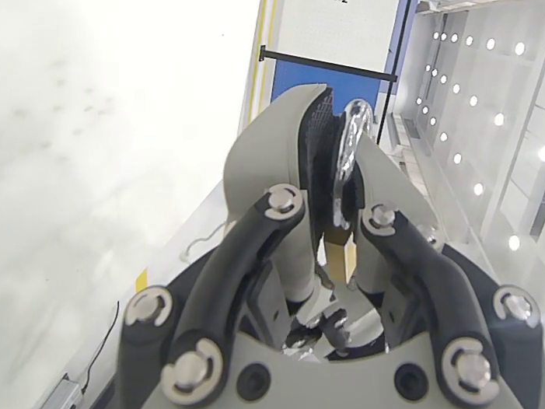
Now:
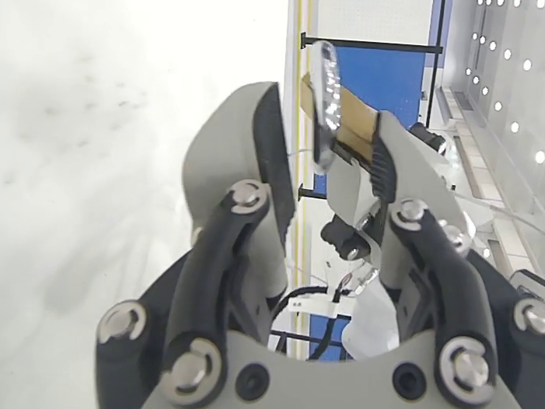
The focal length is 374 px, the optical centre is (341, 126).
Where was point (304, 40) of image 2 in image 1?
[263, 53]
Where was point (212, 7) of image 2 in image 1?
[186, 20]
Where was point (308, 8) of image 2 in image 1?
[271, 22]
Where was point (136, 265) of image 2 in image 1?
[79, 272]
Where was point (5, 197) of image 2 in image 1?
out of view
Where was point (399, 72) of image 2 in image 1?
[354, 95]
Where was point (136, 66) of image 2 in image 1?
[107, 72]
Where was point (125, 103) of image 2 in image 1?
[91, 108]
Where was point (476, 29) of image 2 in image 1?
[429, 61]
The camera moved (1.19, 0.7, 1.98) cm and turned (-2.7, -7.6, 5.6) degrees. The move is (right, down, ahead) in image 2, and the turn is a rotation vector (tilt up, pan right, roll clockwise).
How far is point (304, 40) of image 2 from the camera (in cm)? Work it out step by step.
In image 1: (263, 53)
Lens distortion: small
With the camera's turn undone = (263, 53) rotated by (2.7, 7.6, -5.6) degrees = (306, 42)
Shift in x = 306 − 304 = 2 px, too small to triangulate
Depth ≈ 325.9 cm
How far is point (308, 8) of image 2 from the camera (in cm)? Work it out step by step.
In image 1: (271, 22)
Lens distortion: small
With the camera's turn undone = (271, 22) rotated by (2.7, 7.6, -5.6) degrees = (310, 10)
Shift in x = 310 − 308 = 2 px, too small to triangulate
Depth ≈ 314.7 cm
